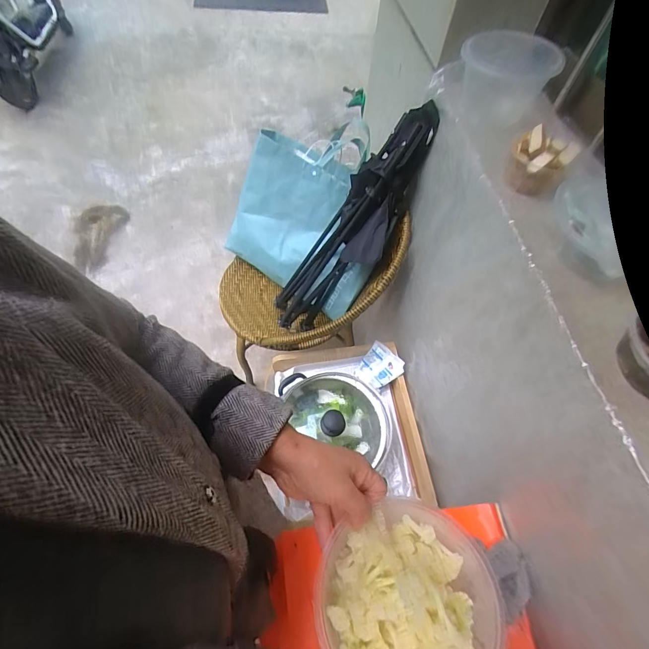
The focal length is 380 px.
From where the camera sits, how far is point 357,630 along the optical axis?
13.40 inches

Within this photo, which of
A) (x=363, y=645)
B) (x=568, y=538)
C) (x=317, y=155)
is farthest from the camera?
(x=317, y=155)

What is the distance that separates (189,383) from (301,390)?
0.73 metres

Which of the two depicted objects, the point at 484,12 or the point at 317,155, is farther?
the point at 317,155

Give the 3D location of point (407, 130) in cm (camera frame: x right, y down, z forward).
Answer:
(19.0, -44.5, 86.1)

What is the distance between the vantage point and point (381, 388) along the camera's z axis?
3.477 ft

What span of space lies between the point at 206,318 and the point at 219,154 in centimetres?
124.3

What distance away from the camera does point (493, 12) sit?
0.72 metres

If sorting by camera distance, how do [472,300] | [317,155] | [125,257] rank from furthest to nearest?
[125,257] → [317,155] → [472,300]

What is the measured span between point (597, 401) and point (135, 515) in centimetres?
47.4

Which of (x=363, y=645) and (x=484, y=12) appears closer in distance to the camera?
(x=363, y=645)

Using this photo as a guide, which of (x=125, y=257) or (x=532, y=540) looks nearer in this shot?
(x=532, y=540)

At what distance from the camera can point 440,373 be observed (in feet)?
2.67

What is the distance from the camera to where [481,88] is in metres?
0.70

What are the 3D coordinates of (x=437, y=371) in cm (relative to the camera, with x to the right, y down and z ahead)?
(25.0, 10.5, 83.0)

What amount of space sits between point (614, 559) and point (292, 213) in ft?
3.40

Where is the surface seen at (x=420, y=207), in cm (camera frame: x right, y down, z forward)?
(23.4, -28.6, 91.6)

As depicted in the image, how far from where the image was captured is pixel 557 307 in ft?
1.60

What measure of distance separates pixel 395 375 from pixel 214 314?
95.1cm

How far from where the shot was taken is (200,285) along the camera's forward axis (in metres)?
1.76

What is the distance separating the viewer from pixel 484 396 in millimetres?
670

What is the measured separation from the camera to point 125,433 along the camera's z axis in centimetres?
19.5

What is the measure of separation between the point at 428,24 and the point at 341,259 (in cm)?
79.3
